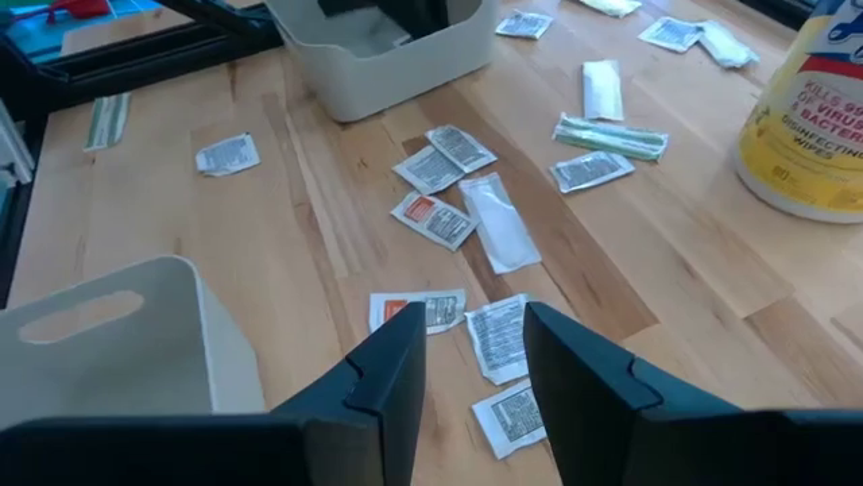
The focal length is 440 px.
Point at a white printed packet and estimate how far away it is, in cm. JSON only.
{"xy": [495, 321], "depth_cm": 27.6}
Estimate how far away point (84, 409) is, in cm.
26.1
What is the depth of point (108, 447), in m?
0.04
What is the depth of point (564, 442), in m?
0.08
